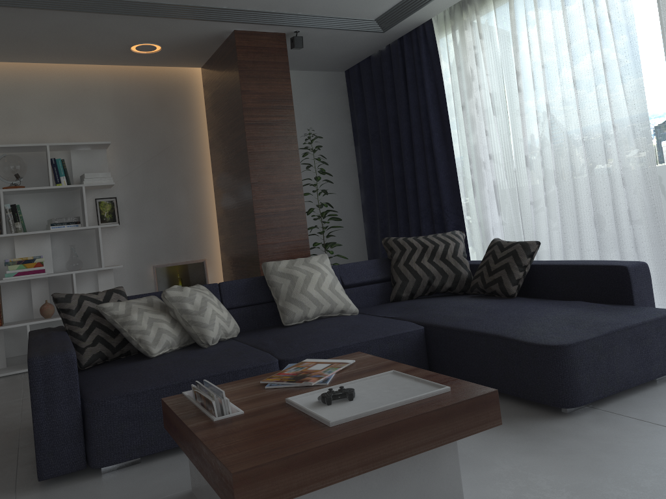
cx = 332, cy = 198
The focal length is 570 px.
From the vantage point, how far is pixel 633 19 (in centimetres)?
346

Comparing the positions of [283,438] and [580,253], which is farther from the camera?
[580,253]

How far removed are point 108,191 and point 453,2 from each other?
3426mm

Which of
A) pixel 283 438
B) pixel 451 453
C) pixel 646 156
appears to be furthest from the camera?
pixel 646 156

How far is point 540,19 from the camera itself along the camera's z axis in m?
4.03

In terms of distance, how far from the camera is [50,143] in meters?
4.75

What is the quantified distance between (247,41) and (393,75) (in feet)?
5.17

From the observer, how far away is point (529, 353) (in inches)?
95.2

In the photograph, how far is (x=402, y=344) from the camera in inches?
115

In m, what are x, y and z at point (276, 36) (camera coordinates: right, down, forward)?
(-0.48, -1.37, 4.85)

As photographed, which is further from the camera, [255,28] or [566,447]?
[255,28]

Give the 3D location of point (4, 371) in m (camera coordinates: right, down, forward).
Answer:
(-2.60, 1.37, 4.54)

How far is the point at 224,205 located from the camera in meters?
5.28

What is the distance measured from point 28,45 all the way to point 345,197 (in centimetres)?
327

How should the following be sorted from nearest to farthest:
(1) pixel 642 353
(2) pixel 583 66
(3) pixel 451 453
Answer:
(3) pixel 451 453 → (1) pixel 642 353 → (2) pixel 583 66

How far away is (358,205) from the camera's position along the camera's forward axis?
627 cm

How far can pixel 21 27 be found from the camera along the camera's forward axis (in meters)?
4.15

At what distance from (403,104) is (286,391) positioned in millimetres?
3930

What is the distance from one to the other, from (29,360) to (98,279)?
3007 millimetres

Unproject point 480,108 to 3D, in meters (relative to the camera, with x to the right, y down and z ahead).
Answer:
(1.20, -0.73, 4.67)

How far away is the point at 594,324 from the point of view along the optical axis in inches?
100

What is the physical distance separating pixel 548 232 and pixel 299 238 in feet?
6.37

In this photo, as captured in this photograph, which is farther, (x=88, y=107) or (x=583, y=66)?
(x=88, y=107)
